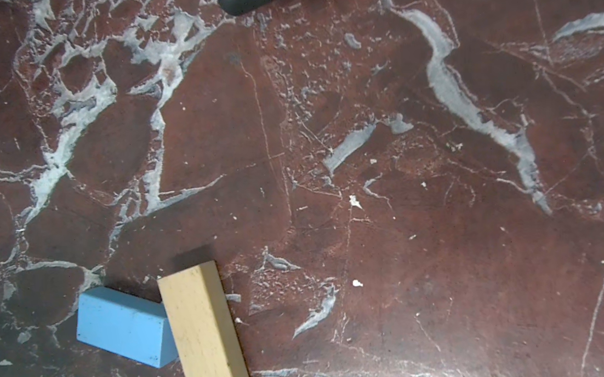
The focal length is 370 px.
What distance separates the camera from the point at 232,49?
220 mm

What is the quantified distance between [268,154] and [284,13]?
0.069 m

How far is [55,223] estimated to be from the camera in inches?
10.91

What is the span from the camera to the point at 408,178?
179 mm

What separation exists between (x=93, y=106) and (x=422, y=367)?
0.242 meters

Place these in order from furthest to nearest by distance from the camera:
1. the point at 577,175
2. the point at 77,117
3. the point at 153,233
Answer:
the point at 77,117, the point at 153,233, the point at 577,175

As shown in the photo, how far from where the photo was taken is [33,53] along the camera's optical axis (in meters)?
0.281

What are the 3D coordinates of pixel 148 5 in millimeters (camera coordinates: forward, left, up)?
(243, 84, 98)

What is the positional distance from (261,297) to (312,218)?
5.3 centimetres

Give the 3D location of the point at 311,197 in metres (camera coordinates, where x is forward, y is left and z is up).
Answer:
(0.202, -0.007, -0.005)

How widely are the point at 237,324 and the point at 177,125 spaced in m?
0.113

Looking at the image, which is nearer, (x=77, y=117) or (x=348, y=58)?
(x=348, y=58)

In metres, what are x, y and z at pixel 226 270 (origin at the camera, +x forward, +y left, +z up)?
(0.224, 0.041, -0.045)

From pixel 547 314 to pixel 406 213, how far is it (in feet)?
0.263

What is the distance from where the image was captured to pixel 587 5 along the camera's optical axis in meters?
0.145

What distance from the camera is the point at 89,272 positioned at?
266 millimetres

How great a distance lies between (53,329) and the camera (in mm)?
280

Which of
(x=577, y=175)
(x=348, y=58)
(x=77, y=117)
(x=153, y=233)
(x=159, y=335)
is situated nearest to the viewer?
(x=577, y=175)

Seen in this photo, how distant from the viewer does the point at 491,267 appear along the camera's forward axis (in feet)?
0.533

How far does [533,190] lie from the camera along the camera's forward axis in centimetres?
15.5

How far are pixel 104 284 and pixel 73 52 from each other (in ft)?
0.449

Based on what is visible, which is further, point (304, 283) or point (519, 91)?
point (304, 283)

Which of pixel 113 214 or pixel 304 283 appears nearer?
pixel 304 283
